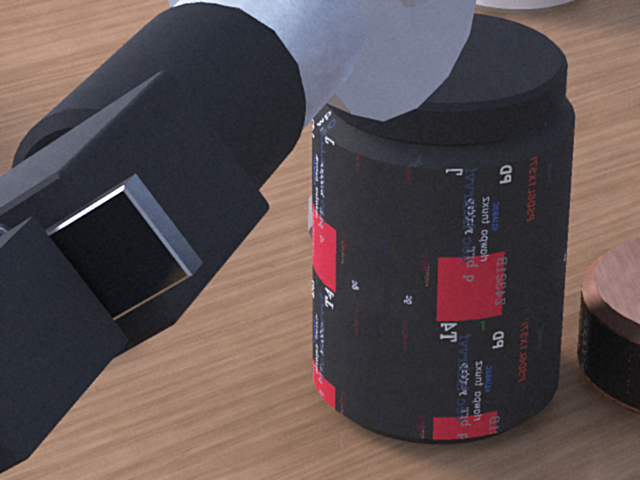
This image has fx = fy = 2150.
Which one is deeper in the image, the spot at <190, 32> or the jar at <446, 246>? The jar at <446, 246>
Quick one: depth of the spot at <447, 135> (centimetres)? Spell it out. Sixty-six centimetres
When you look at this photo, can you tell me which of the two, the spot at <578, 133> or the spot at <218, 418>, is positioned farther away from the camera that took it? The spot at <578, 133>
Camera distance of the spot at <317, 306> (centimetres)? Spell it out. Seventy-two centimetres
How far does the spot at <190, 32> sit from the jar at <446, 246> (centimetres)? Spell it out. Twenty centimetres
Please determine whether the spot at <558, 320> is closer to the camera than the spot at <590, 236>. Yes
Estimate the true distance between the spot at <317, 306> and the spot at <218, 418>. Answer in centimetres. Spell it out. Five centimetres
